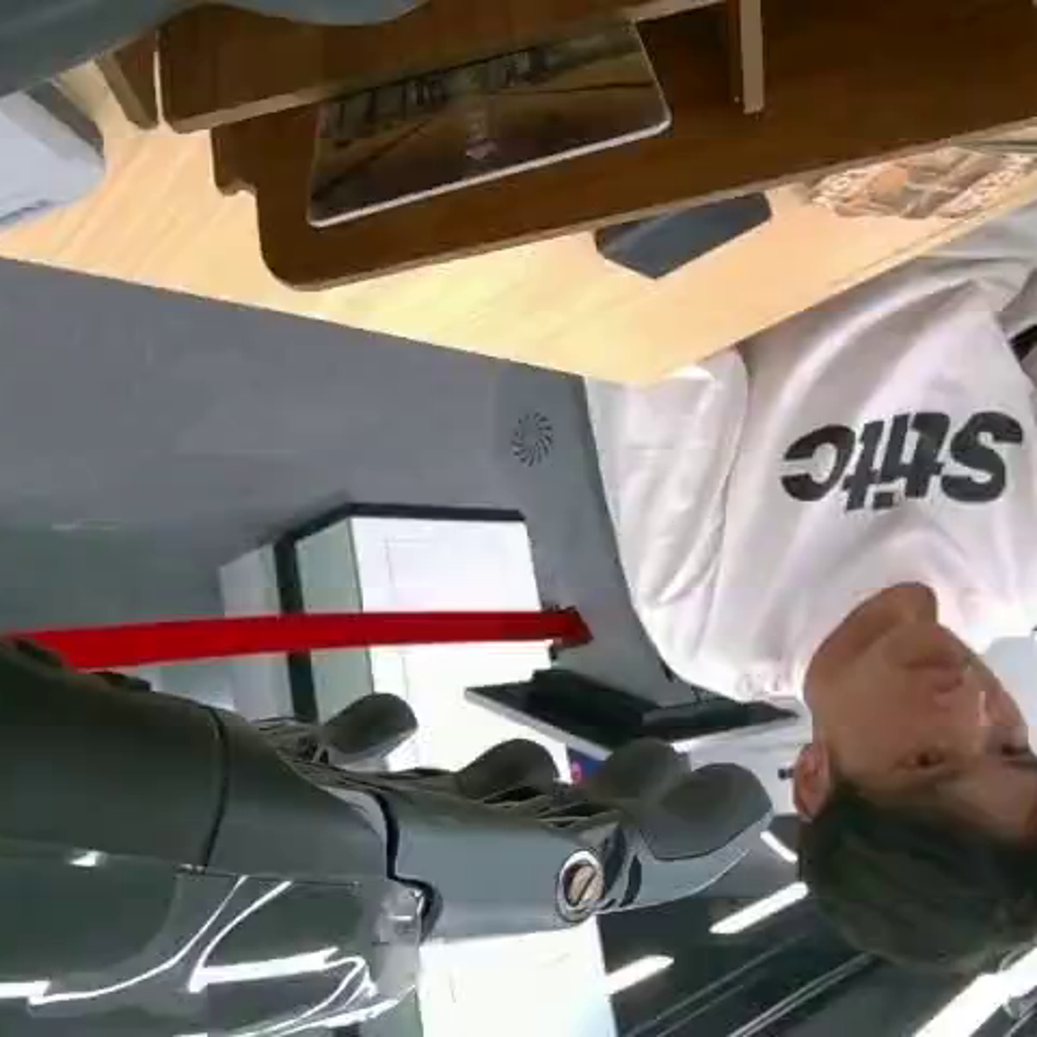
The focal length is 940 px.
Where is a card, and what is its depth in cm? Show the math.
Position in the image: (489, 119)
Opposite edges: (309, 167), (652, 70)
Span in the image = √((652 − 309)² + (167 − 70)²) = 356 px
Physical span ≈ 5.6 cm
Depth = focal length × physical span / span in the image = 940 × 5.6 / 356 = 14.8 cm
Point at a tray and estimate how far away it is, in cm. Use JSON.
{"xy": [899, 85], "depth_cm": 17.2}
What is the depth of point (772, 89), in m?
0.177
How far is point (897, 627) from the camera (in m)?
0.744
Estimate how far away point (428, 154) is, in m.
0.143
